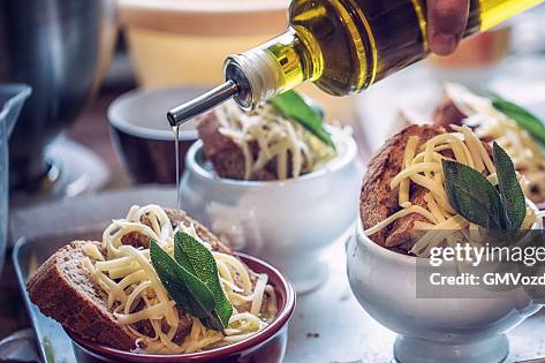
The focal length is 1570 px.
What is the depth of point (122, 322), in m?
0.982
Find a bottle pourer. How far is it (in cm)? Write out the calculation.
Pixel: (236, 87)
Endpoints: (168, 120), (278, 66)
Apparent size = sqrt((278 - 168)^2 + (120 - 66)^2) = 123 px
Real size ≈ 7.8 cm
Depth = focal length * real size / apparent size = 1570 * 7.8 / 123 = 99.6 cm
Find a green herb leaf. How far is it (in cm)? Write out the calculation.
Pixel: (203, 271)
Endpoints: (180, 232), (229, 319)
Apparent size = sqrt((229 - 180)^2 + (319 - 232)^2) = 100 px
Real size ≈ 6.4 cm
Depth = focal length * real size / apparent size = 1570 * 6.4 / 100 = 100.5 cm
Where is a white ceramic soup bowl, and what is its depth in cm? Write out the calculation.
Pixel: (439, 316)
Endpoints: (349, 281), (508, 330)
Apparent size = sqrt((508 - 349)^2 + (330 - 281)^2) = 166 px
Real size ≈ 10.8 cm
Depth = focal length * real size / apparent size = 1570 * 10.8 / 166 = 102.1 cm
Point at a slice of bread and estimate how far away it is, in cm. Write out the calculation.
Pixel: (89, 297)
Endpoints: (40, 309), (220, 242)
Apparent size = sqrt((220 - 40)^2 + (309 - 242)^2) = 192 px
Real size ≈ 12.0 cm
Depth = focal length * real size / apparent size = 1570 * 12.0 / 192 = 98.1 cm
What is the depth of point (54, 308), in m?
0.992
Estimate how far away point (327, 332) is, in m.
1.110
